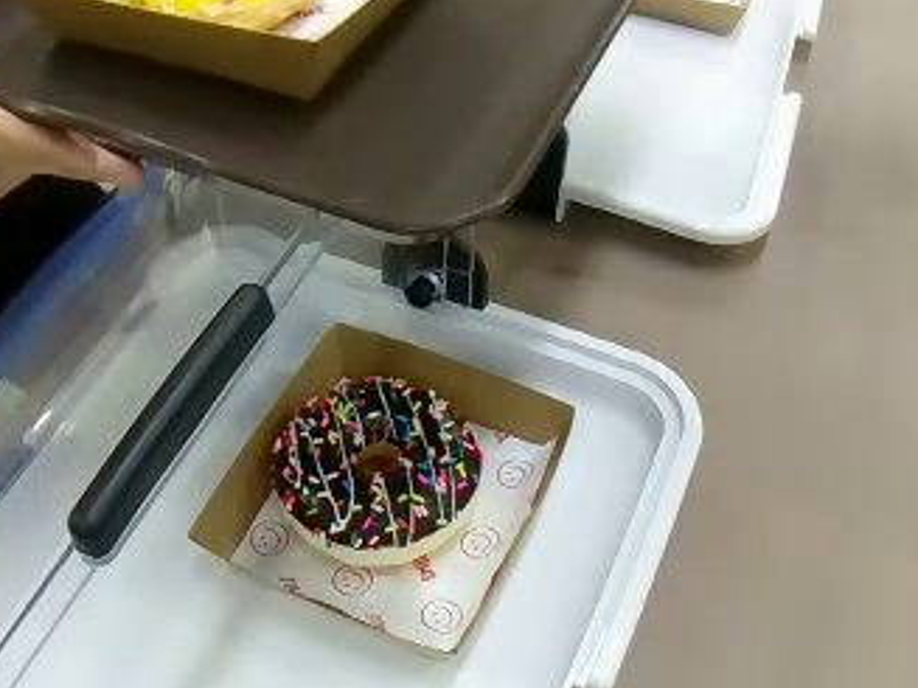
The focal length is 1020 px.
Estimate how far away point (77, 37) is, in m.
0.364
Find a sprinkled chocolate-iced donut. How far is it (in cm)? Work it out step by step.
Position in the image: (374, 464)
Endpoints: (315, 400), (440, 543)
Apparent size = sqrt((440 - 315)**2 + (543 - 400)**2) = 190 px
Actual size ~ 8.9 cm
Depth = focal length * actual size / apparent size = 1020 * 8.9 / 190 = 47.8 cm
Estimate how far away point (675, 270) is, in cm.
56.2
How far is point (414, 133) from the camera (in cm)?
33.0
